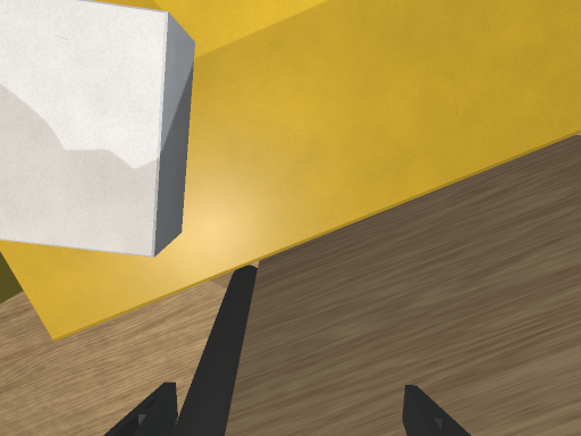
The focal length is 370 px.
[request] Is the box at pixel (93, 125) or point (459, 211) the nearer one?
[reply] The box at pixel (93, 125)
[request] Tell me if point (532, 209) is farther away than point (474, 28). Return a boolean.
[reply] True
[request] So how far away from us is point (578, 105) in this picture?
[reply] Approx. 17.0 centimetres
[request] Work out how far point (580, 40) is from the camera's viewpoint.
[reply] Approx. 16.4 centimetres
